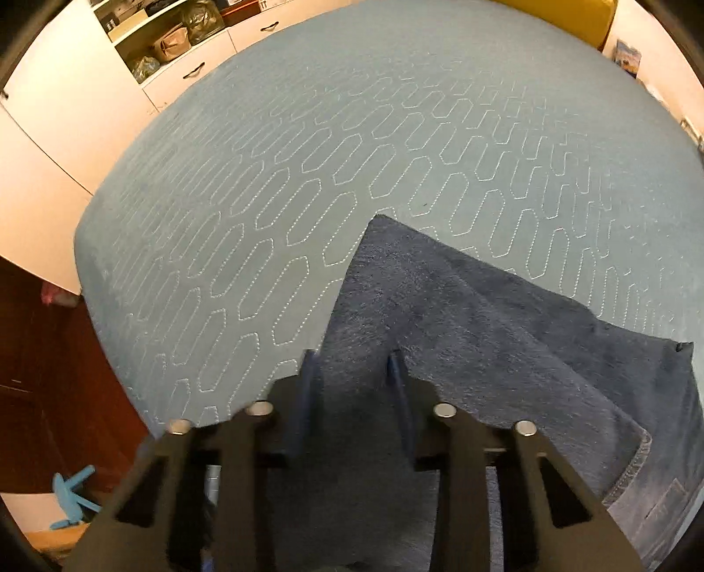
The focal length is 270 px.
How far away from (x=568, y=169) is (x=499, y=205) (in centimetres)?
12.5

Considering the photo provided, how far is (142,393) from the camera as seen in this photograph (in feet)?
0.578

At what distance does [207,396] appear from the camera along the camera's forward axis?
172mm

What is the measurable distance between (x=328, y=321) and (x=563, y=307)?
0.560 feet

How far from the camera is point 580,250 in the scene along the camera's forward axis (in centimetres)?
17.5

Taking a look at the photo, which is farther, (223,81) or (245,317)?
(223,81)

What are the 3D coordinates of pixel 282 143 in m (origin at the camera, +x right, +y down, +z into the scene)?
(-0.075, -0.154, 0.240)

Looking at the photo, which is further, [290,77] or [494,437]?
[290,77]

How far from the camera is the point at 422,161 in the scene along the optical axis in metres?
0.215

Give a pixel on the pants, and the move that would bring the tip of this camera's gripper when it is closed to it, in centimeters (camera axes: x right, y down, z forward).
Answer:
[506, 352], offset (9.5, 0.1, 2.1)

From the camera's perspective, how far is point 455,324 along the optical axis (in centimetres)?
16.1

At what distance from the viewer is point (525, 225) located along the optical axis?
186 mm

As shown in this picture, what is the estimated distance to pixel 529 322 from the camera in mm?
156

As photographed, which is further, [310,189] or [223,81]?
[223,81]

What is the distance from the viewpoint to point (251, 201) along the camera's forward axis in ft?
0.722

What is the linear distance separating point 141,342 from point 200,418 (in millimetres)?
97

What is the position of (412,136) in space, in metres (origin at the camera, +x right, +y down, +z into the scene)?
(0.055, -0.152, 0.226)

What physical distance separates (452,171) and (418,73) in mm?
198
